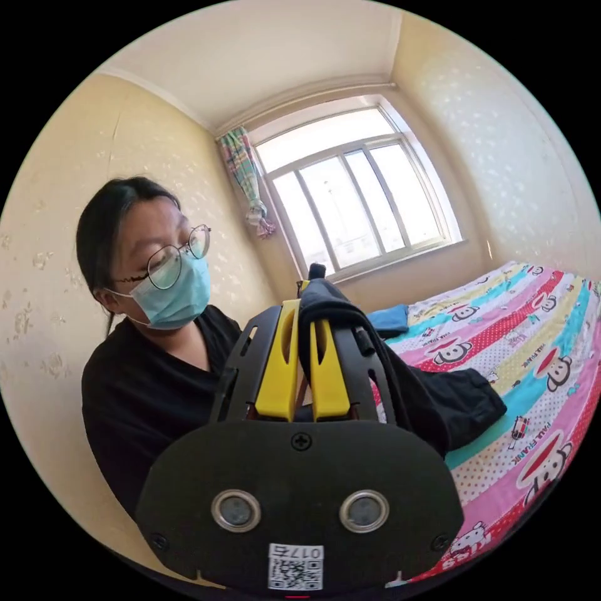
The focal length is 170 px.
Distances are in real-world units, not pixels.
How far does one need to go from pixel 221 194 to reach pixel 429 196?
6.938 feet

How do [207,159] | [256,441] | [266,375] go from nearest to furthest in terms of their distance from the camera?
[256,441] < [266,375] < [207,159]

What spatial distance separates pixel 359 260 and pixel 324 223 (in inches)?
20.89

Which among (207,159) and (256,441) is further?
(207,159)

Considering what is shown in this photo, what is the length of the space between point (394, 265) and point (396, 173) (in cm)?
105.9

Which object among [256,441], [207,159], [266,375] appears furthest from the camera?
[207,159]

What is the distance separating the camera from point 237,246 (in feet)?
4.512

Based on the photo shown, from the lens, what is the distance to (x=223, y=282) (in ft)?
3.638

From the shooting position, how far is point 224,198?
134.3 cm

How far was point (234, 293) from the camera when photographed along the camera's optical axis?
1189 mm

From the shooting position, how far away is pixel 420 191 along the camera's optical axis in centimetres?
139.5

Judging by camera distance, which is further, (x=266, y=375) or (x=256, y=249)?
(x=256, y=249)

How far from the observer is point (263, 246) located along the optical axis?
1704 mm

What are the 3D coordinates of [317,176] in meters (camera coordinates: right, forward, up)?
(0.178, 1.596, 1.393)

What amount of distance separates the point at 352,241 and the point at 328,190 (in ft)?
2.044

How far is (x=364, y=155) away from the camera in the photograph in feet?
4.666

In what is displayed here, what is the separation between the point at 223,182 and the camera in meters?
1.394

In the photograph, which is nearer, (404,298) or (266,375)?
(266,375)

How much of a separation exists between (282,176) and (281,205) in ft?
1.250

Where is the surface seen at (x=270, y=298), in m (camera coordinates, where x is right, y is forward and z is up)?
(-0.290, 1.681, 0.066)

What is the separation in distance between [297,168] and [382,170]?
3.055 ft

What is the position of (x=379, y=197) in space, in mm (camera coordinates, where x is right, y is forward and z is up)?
(820, 1522, 1129)

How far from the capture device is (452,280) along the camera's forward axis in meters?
1.351
